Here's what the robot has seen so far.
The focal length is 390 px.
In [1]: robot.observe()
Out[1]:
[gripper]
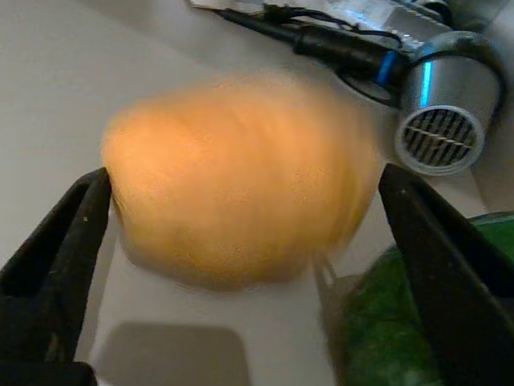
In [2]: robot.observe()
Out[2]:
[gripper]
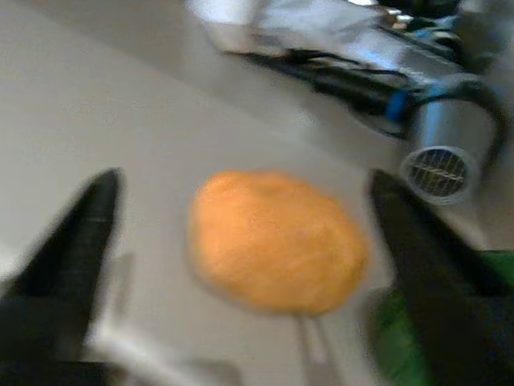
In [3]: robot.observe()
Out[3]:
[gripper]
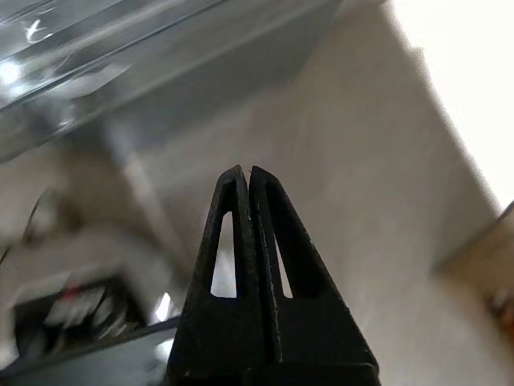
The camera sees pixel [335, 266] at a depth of 115.5 cm.
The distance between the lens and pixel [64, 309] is 80.7 cm.
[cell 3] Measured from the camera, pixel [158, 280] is 87.3 cm away.
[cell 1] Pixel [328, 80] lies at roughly 34.0 cm from the camera.
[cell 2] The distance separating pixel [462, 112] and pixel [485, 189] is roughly 8.2 cm.
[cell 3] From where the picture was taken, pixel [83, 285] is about 81.5 cm away.
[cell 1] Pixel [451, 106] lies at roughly 27.3 cm from the camera.
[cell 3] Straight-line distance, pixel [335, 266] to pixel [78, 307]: 70.5 cm.
